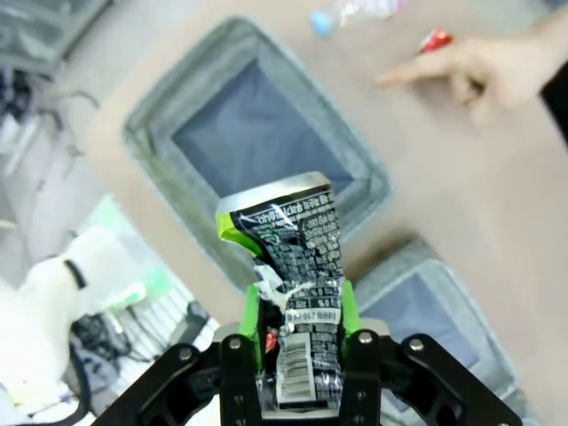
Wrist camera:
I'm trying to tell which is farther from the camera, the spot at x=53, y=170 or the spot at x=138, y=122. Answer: spot at x=53, y=170
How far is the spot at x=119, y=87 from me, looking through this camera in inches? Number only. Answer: 17.3
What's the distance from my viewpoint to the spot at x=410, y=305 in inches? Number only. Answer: 16.6
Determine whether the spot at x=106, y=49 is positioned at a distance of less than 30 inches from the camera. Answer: no
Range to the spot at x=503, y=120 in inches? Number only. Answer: 14.5
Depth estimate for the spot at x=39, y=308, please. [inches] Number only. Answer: 13.5
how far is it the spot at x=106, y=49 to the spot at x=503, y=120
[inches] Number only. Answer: 66.6
